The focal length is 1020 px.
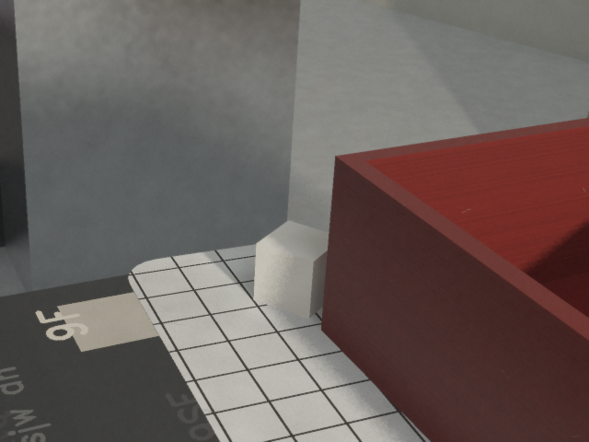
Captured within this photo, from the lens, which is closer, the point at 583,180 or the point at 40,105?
the point at 583,180

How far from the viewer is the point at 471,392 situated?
319mm

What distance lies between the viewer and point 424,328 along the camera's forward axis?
1.105 ft

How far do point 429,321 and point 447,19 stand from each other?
4.165m

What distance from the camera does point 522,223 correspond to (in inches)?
16.64

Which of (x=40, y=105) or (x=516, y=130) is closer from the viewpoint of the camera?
(x=516, y=130)

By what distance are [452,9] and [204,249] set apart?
246.3 centimetres

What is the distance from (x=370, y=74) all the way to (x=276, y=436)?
339.1cm

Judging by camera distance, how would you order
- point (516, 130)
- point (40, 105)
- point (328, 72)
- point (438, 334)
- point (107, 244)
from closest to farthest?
1. point (438, 334)
2. point (516, 130)
3. point (40, 105)
4. point (107, 244)
5. point (328, 72)

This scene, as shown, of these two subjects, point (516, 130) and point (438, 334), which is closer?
point (438, 334)

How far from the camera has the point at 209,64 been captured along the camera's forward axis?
6.716 ft

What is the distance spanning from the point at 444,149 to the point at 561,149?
0.061 meters

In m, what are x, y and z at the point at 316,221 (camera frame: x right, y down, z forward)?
(0.054, 0.001, 2.549)

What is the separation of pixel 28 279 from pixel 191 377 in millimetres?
1802

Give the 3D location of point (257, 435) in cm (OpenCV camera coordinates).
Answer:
(-1.3, 7.2, 34.3)

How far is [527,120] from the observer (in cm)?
332.1

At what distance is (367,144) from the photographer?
9.993 feet

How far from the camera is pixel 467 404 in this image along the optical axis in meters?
0.322

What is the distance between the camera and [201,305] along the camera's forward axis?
417mm

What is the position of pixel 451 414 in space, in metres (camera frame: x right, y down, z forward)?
(0.051, 0.063, 0.331)

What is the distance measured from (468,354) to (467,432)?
0.089ft

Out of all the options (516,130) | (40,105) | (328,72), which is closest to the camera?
(516,130)

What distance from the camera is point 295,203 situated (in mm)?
2640
